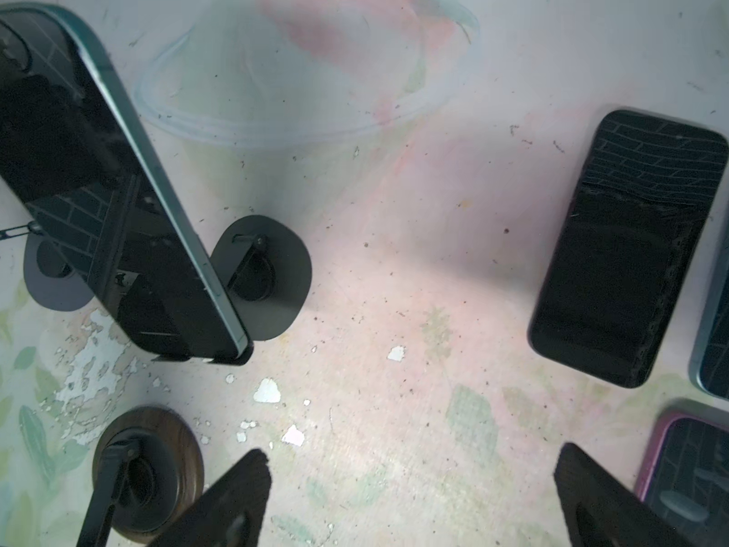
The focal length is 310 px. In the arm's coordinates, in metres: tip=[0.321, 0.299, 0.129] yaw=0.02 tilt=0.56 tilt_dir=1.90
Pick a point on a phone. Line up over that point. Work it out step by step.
Phone: at (651, 177)
Going straight down, the gripper lands at: (436, 377)
Error right in the picture ≈ 0.129 m
Error up in the picture ≈ 0.116 m
Picture right, in the arm's axes = (cos(yaw), sin(yaw)) = (cos(0.02), sin(0.02)) = (1.000, 0.020)
Picture up, in the arm's axes = (-sin(yaw), cos(yaw)) = (-0.020, 1.000)
Move = error right × picture right + error up × picture up = 0.129 × (1.000, 0.020) + 0.116 × (-0.020, 1.000) = (0.127, 0.119) m
New position = tip + move = (0.321, 0.299) + (0.127, 0.119) = (0.448, 0.418) m
Length of the move = √(0.127² + 0.119²) = 0.174 m
Lined up before the move (within 0.02 m)? 0.174 ≥ 0.02, so no
